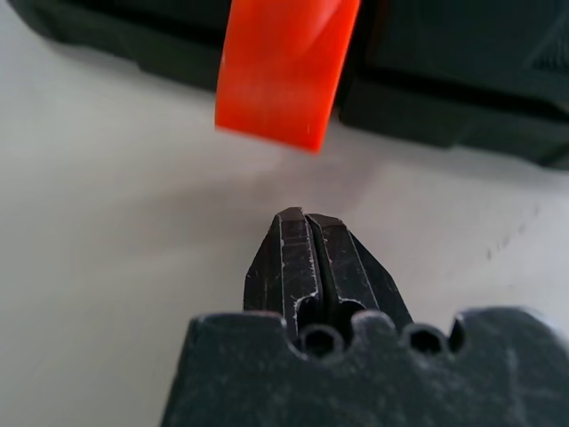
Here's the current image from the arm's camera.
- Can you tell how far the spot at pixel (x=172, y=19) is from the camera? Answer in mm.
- about 101 mm
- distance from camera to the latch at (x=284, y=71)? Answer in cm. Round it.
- about 7 cm
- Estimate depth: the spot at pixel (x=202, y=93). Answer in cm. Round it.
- about 13 cm
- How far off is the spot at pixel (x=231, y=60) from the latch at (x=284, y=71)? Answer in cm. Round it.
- about 1 cm
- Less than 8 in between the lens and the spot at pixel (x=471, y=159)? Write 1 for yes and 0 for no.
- 1
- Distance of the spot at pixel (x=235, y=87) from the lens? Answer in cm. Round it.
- about 8 cm
